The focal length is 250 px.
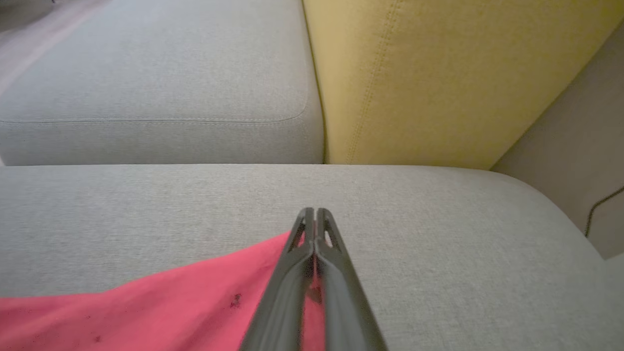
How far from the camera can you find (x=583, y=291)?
22.9 centimetres

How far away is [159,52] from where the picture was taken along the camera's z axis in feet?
1.485

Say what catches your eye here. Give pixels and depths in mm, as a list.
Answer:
- jersey (166, 304): 133 mm

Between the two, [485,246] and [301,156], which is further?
[301,156]

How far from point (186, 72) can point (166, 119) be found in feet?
0.333

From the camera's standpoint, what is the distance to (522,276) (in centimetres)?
22.9

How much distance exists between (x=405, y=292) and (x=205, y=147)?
0.353 m

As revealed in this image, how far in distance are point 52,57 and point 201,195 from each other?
44.1 centimetres

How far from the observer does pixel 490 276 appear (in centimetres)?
22.4

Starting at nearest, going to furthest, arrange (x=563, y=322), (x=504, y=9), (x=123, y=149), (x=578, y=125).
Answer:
(x=563, y=322) < (x=504, y=9) < (x=578, y=125) < (x=123, y=149)

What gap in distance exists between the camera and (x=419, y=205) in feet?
0.915

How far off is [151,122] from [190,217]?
0.230 meters

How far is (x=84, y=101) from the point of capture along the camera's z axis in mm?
370

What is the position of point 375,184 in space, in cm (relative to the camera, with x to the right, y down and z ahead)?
(7.6, 1.2, 29.6)

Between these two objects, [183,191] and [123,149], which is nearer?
[183,191]

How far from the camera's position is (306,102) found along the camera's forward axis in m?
0.445

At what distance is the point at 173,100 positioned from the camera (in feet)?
1.292

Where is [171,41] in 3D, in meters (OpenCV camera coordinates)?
(-0.269, -0.258, 0.485)
